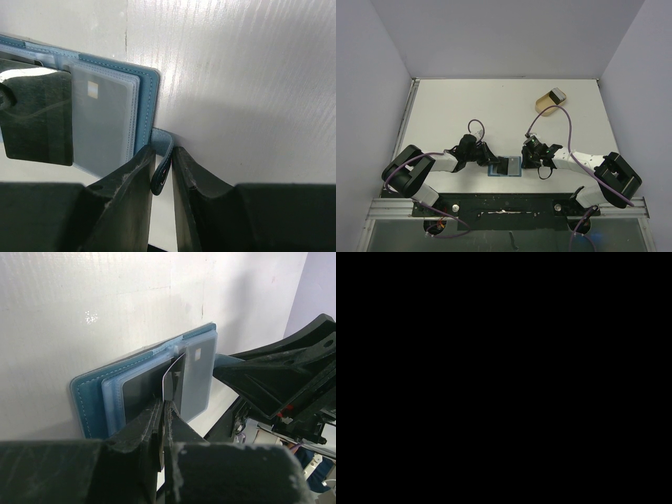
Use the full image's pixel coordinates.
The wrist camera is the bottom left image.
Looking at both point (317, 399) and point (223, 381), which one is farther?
point (223, 381)

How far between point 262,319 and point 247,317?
8.9cm

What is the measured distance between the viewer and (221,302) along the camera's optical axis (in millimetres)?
213

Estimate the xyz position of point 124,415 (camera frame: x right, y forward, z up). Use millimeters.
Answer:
(-29, 130, -23)

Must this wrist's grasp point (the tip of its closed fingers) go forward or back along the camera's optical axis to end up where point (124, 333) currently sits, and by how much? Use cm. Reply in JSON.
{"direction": "back", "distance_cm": 2.6}

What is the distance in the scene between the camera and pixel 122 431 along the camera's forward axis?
0.09 metres

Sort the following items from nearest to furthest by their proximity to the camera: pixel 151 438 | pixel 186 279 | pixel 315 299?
pixel 151 438, pixel 186 279, pixel 315 299

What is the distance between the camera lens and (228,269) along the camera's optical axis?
0.661ft

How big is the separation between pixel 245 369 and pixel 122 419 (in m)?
0.15

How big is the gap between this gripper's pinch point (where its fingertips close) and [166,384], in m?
0.01

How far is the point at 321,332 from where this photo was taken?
0.648 feet

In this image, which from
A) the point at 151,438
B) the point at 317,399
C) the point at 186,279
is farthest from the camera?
the point at 317,399

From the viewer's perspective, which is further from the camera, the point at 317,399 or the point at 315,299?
the point at 315,299

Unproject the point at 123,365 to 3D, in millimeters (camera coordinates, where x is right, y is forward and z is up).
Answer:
(-29, 128, 9)

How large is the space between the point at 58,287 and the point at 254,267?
24.8cm

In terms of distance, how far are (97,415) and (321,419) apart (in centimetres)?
42.5

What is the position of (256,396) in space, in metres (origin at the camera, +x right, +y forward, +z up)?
(0.096, 0.228, -0.019)

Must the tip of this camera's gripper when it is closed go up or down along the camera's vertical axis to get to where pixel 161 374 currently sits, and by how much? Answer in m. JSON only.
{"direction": "up", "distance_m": 0.020}

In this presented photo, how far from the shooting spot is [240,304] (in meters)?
0.26

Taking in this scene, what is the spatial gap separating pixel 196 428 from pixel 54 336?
0.22 metres

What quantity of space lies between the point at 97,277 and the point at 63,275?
0.055ft

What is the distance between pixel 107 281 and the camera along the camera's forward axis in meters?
0.10

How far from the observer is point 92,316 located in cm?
10.3

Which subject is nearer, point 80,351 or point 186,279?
point 80,351

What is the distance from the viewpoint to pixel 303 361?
181mm

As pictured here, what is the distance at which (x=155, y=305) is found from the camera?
0.14 metres

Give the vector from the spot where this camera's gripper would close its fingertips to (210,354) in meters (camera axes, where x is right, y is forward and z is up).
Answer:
(0.046, 0.061, 0.042)
